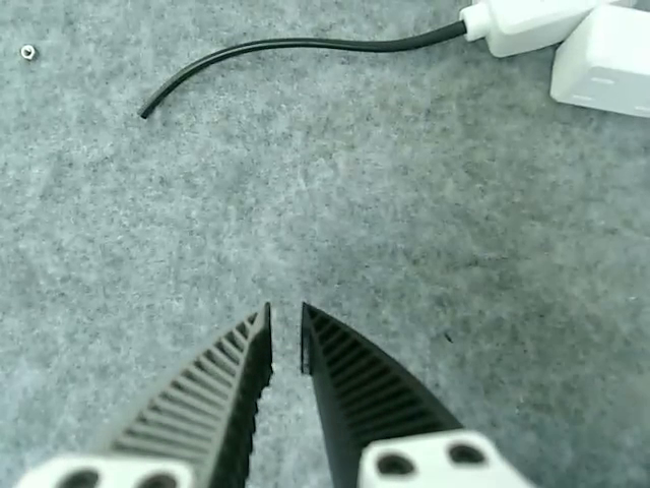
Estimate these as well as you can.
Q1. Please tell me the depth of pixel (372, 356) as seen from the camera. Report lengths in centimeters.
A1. approx. 10.0 cm

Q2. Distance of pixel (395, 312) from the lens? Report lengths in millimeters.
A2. approx. 167 mm

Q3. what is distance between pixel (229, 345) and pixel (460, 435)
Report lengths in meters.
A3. approx. 0.055 m

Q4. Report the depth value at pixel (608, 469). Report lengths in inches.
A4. approx. 6.1 in

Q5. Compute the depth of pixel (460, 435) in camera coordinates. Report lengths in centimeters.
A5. approx. 7.4 cm

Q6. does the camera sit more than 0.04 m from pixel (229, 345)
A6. yes

